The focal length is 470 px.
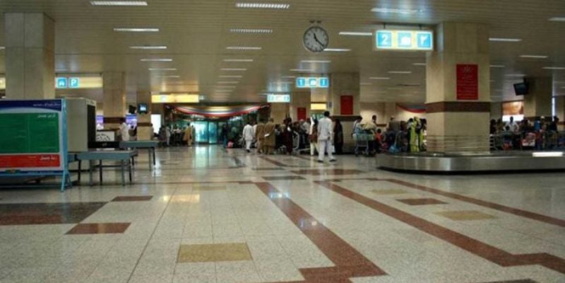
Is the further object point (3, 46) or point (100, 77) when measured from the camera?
point (100, 77)

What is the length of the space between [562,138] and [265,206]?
847 inches

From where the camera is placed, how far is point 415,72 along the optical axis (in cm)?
2402

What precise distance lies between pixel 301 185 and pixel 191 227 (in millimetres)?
4430

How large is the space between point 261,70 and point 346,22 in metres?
10.2

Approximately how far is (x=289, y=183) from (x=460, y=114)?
601 cm

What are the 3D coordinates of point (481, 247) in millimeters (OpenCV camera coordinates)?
(1966, 1044, 4680)

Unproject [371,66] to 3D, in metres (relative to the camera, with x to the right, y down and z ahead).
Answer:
(4.08, -3.43, 21.80)

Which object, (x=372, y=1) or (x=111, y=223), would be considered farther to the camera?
(x=372, y=1)

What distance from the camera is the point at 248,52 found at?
1784cm

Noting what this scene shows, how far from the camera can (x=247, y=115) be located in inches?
1742

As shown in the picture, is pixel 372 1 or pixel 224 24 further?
pixel 224 24

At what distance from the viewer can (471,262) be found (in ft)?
13.6

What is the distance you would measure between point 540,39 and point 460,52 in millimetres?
4105

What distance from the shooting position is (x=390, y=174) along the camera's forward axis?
40.4 ft

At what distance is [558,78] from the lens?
25.7m

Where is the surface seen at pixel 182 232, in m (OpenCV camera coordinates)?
(-1.14, 1.04, 5.42)

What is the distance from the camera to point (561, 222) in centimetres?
584

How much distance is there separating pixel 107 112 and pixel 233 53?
9.05m

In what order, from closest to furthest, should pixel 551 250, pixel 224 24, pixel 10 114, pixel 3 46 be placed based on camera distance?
1. pixel 551 250
2. pixel 10 114
3. pixel 224 24
4. pixel 3 46

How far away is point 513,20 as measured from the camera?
12922 millimetres

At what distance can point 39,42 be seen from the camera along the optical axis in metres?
11.8

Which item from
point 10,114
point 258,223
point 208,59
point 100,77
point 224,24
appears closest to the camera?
point 258,223
